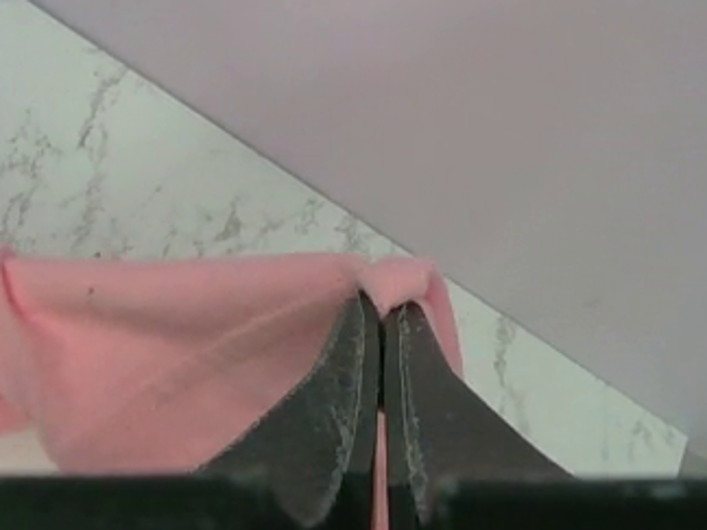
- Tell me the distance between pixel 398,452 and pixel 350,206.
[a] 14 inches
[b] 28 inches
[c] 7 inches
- [b]
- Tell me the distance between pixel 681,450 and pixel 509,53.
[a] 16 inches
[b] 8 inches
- [a]
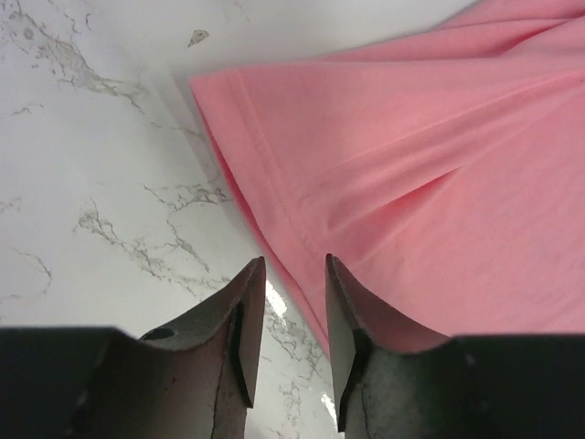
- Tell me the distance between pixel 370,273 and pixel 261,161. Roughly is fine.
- 4 inches
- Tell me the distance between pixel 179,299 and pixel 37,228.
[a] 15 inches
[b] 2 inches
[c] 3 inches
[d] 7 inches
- [c]
